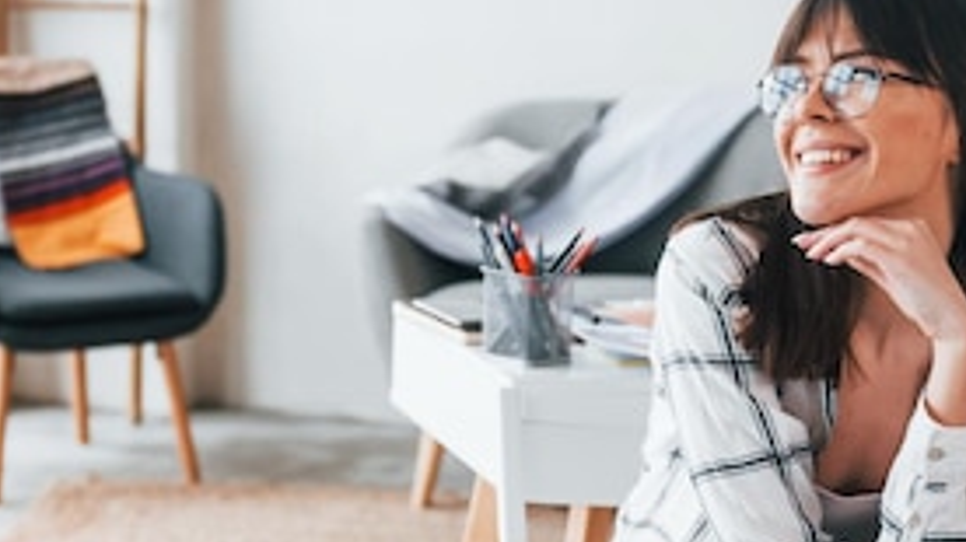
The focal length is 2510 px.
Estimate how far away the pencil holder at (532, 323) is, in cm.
271.7
